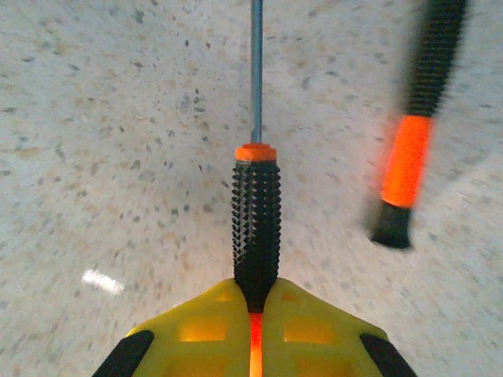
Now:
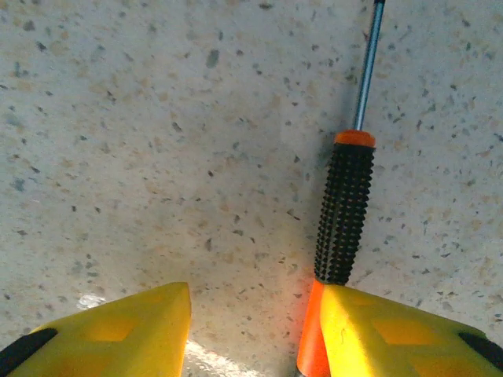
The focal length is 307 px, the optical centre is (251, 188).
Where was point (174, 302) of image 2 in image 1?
on the gripper
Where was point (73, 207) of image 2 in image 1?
[186, 41]
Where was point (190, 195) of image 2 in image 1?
[292, 34]
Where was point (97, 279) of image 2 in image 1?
[203, 114]
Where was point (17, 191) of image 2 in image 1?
[136, 23]
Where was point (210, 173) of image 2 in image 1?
[311, 13]
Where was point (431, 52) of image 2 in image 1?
out of view
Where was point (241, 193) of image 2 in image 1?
[337, 34]
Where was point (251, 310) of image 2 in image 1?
[337, 151]
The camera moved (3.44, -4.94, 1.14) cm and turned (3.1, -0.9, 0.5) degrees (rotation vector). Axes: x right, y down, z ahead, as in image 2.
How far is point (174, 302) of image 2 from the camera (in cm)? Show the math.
In image 1: it moves with the camera, so can't triangulate
Estimated depth ≈ 7.8 cm
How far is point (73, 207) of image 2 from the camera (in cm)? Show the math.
In image 1: (186, 41)
Lens distortion: small
Corrected for the turn = (186, 41) rotated by (-3.1, 0.9, -0.5) degrees = (191, 62)
Parallax in y = 62 - 207 = -145 px
Pixels from centre = 62 - 188 = -126 px
Depth = (focal length × move down - pixels from centre × move ahead) / parallax = (307 × (-4.94) - (-126) × 1.14) / (-145) = (-1516.58 - (-143.64)) / (-145) = -1372.94 / (-145) = 9.5 cm
